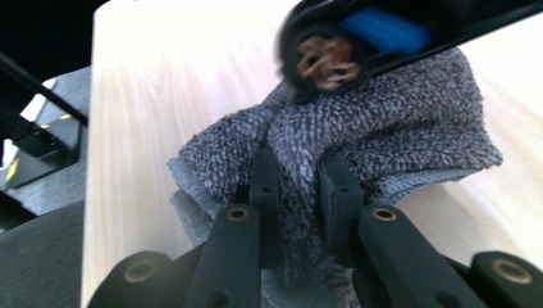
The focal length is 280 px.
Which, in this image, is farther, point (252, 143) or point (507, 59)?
point (507, 59)

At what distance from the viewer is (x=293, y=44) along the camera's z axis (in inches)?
2.95

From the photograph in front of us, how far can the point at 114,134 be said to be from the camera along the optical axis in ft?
0.793

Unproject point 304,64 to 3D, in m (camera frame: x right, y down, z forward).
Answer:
(0.009, -0.025, 0.078)

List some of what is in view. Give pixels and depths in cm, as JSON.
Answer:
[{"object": "grey towelling cloth", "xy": [384, 140], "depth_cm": 9.4}]

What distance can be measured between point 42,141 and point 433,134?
1.647m

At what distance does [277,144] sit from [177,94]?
186mm

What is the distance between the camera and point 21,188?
1260 mm

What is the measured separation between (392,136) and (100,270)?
0.187 meters

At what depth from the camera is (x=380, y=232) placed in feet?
0.204

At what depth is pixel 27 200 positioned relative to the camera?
1.208 m

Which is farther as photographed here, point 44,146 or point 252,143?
point 44,146

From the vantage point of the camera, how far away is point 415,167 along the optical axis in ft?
0.300

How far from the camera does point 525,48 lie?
0.629 feet

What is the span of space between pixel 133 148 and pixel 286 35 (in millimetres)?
192

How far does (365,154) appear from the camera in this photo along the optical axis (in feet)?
0.308

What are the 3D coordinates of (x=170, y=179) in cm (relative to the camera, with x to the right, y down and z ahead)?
(-7.2, 1.8, 20.1)

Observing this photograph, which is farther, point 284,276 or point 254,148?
point 254,148
